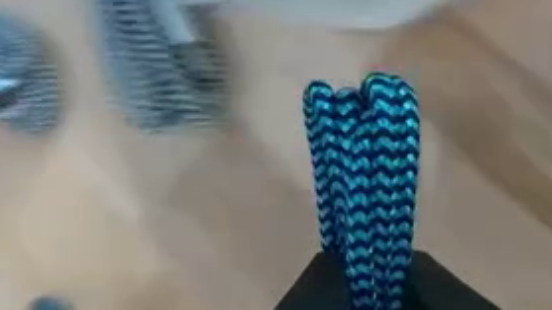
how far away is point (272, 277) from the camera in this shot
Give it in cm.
approximately 16.4 cm
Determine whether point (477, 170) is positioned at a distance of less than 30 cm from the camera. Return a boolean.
true
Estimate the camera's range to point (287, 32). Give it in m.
approximately 0.161 m
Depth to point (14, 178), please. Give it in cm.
approximately 19.5 cm
